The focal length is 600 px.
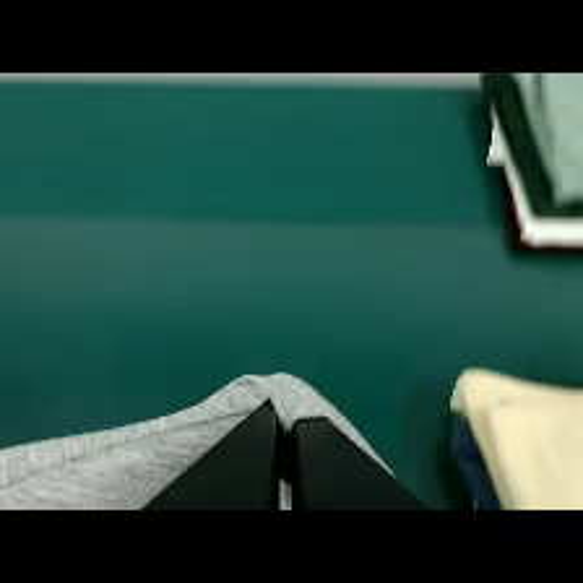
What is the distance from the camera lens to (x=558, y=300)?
70.2 centimetres

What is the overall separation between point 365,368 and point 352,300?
92 mm

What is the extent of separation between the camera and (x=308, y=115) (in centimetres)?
85.7

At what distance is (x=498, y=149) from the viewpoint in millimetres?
793

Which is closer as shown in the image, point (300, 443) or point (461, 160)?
point (300, 443)

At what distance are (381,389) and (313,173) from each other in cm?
32.0

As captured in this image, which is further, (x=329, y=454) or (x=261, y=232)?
(x=261, y=232)

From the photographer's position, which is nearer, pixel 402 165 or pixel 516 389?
pixel 516 389

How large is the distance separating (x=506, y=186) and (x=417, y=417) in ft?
1.16

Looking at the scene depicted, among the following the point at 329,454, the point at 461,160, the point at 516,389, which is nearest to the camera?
the point at 329,454

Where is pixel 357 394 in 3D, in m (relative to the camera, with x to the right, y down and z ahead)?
(0.114, 0.077, 0.649)

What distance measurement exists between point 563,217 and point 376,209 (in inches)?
8.61

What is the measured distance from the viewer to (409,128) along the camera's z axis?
84.2 centimetres

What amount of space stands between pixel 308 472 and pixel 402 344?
1.919ft

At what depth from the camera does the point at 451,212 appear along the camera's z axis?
0.77m

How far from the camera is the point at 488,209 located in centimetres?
76.8

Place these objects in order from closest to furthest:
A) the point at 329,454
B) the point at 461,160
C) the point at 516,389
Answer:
the point at 329,454 < the point at 516,389 < the point at 461,160

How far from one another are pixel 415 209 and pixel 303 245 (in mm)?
158

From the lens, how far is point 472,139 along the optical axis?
82.8 cm

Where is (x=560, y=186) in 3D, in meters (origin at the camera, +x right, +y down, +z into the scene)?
(0.348, -0.156, 0.678)

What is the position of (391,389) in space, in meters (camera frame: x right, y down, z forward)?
(0.152, 0.071, 0.652)

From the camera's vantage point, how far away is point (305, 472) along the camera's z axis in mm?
118

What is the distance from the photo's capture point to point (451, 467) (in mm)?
604
